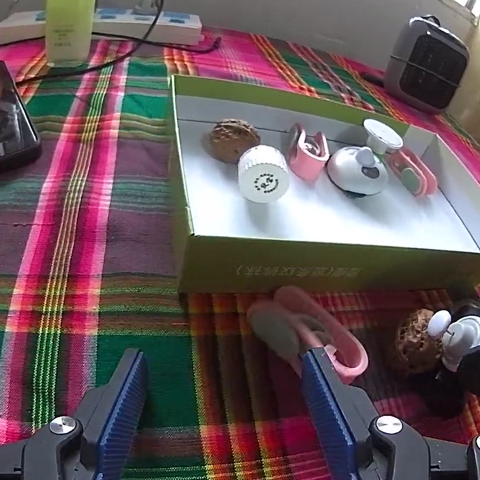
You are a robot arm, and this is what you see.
If the green-sided white box at (372,253) had to be moved to sit on the centre marker, should it go left or right?
left
If I pad the canvas so the green-sided white box at (372,253) ends up centred, which side needs the extra padding, left or right?
right
